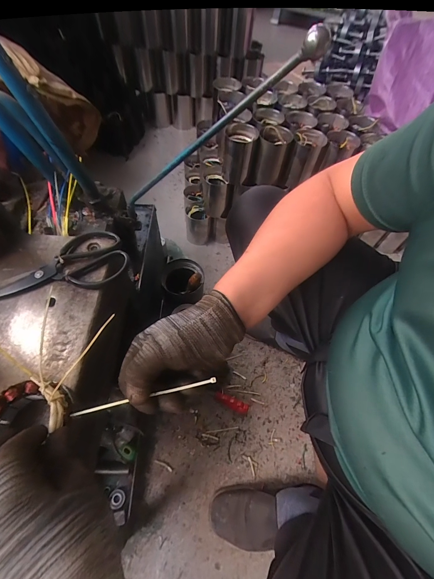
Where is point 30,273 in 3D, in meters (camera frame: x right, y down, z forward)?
(-0.266, -0.023, 0.380)

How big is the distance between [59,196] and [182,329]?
0.441 metres

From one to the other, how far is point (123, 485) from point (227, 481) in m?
0.240

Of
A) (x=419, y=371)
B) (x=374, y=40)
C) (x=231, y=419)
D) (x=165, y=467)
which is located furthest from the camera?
(x=374, y=40)

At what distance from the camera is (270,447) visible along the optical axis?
0.677 metres

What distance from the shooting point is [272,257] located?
0.313 meters

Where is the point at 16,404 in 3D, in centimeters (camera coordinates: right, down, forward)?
(-21.0, 12.0, 27.8)

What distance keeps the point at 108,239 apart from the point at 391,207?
1.256ft

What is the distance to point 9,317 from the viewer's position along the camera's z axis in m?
0.349

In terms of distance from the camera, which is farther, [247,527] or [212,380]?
[247,527]

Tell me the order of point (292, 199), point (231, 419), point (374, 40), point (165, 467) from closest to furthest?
point (292, 199)
point (165, 467)
point (231, 419)
point (374, 40)

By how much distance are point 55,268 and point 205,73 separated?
1.453 metres

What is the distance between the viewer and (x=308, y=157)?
0.725 meters

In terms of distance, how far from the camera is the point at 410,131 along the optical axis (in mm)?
251

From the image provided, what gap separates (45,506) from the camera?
0.187 meters

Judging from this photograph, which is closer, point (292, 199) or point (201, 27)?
point (292, 199)

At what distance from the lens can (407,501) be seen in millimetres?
238

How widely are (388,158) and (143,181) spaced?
1190 mm

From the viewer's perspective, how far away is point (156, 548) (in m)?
0.567

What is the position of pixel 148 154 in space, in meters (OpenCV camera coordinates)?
(-0.341, -0.669, 1.320)

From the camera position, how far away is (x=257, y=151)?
73.0 cm

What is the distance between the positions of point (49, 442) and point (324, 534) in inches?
12.71

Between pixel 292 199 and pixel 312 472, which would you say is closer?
pixel 292 199
